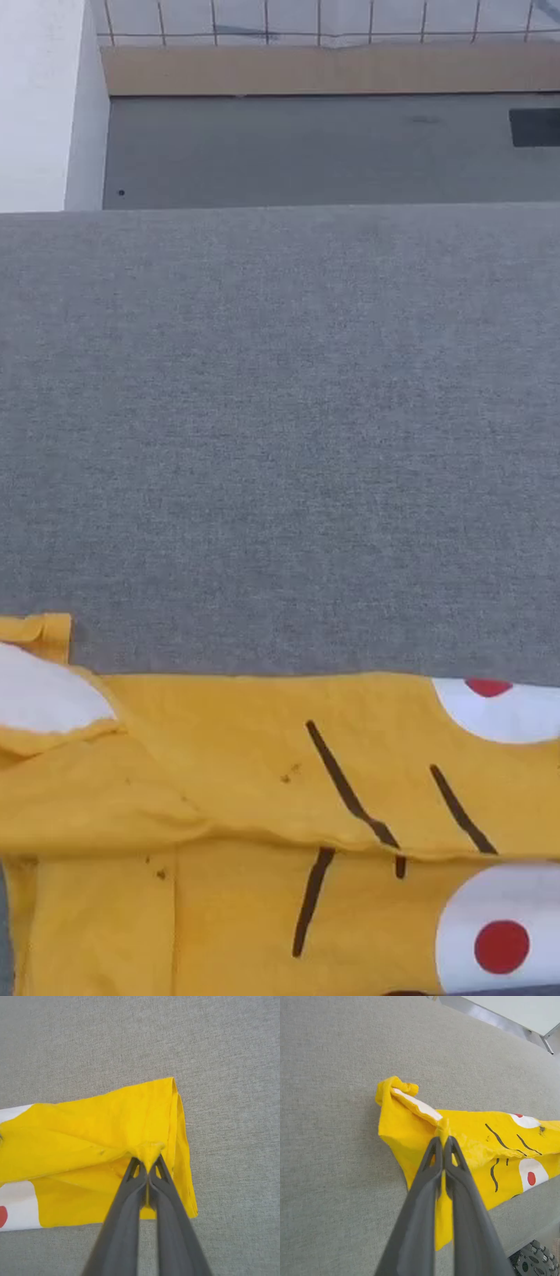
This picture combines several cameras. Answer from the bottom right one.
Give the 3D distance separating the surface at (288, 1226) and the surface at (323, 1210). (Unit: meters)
Around 0.028 meters
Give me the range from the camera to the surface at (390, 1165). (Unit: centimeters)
Around 21.8 centimeters
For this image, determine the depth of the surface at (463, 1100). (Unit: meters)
Around 0.298 meters
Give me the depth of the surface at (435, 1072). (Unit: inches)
Around 11.4 inches
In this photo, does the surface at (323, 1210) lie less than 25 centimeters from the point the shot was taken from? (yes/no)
Yes
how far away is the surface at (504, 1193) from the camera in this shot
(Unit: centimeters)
Around 26.4 centimeters
